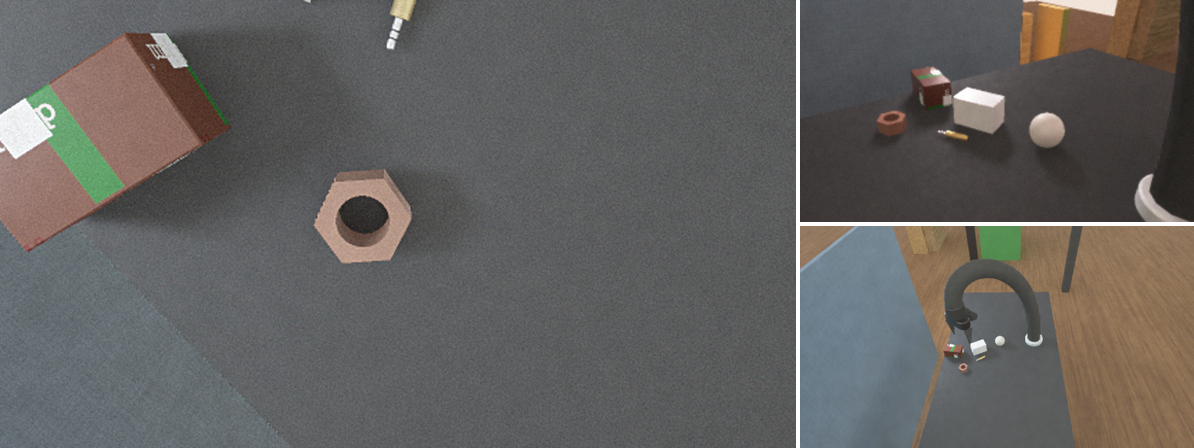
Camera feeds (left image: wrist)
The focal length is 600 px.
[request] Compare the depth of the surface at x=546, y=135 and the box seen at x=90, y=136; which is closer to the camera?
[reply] box seen at x=90, y=136
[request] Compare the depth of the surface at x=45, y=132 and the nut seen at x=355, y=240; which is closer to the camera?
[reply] surface at x=45, y=132
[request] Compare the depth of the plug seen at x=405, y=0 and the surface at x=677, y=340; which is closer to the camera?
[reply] plug seen at x=405, y=0
